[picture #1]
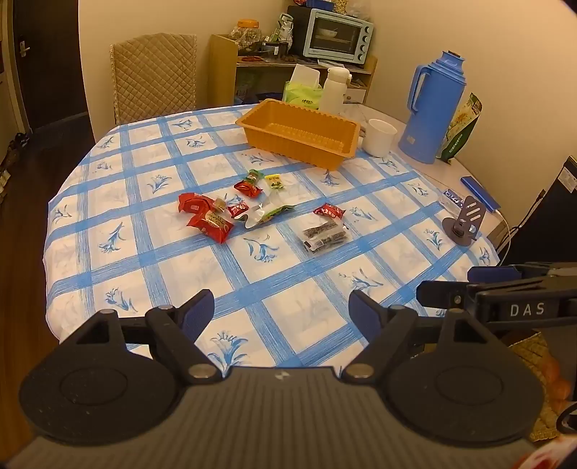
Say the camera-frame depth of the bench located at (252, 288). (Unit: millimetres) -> I'd say 367 mm.
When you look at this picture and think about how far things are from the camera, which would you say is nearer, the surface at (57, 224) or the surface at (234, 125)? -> The surface at (57, 224), I think.
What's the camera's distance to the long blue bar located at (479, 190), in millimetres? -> That's 665 mm.
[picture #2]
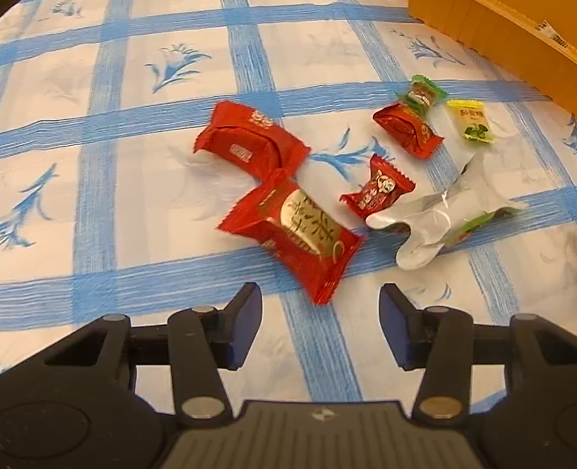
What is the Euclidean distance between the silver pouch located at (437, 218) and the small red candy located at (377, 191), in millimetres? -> My estimate is 37 mm.
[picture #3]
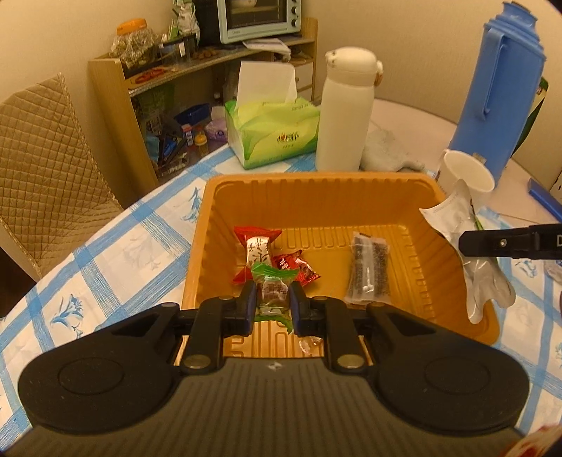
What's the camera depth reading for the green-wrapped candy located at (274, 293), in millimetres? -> Estimated at 137 mm.
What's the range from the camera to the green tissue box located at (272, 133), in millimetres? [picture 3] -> 361 mm or so.
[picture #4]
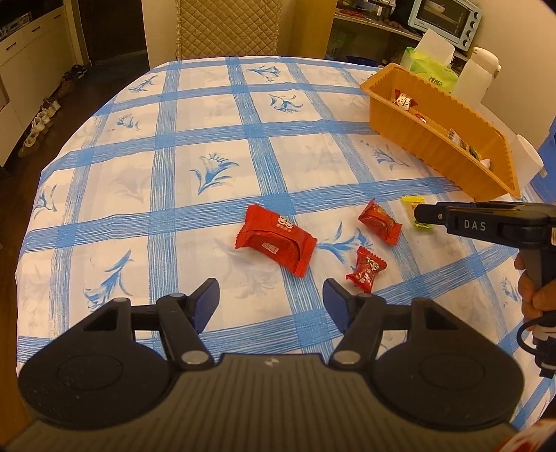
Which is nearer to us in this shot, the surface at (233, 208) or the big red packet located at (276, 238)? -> It looks like the big red packet located at (276, 238) is nearer.
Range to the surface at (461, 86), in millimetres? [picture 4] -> Looks like 378 mm.
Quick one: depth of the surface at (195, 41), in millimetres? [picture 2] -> The surface at (195, 41) sits about 300 mm away.
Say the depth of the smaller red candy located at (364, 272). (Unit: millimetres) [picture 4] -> Roughly 201 mm from the viewpoint.
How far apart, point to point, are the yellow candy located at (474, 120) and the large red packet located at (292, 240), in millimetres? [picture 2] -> It's about 177 mm.
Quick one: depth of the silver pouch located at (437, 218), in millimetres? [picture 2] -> About 212 mm.
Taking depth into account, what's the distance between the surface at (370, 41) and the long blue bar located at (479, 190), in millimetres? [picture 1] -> 1217 mm or so.
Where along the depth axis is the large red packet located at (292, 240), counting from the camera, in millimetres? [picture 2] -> Approximately 196 mm.
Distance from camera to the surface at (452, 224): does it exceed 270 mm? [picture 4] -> no
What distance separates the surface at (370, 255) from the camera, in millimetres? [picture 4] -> Depth: 213 mm.
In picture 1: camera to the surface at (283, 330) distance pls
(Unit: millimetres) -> Its depth is about 331 mm.
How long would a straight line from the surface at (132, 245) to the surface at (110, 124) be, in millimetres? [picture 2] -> It's about 95 mm.
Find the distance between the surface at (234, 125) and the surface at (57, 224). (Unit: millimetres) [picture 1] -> Looks like 511 mm.
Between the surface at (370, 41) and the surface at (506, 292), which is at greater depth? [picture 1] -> The farther one is the surface at (370, 41).
